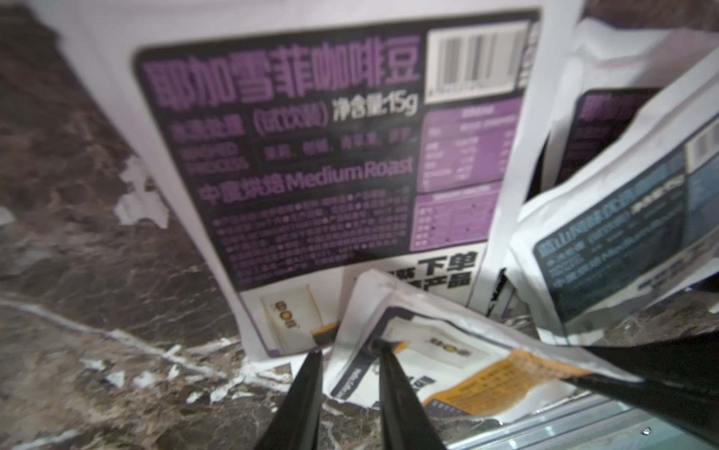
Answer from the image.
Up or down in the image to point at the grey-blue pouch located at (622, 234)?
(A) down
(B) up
(B) up
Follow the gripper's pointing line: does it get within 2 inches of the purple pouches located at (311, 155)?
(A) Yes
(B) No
(B) No
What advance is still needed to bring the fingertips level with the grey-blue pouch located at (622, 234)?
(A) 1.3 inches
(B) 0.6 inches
(B) 0.6 inches
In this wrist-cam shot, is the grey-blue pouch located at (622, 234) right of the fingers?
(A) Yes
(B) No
(A) Yes
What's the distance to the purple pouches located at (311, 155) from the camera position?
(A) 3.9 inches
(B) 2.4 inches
(B) 2.4 inches
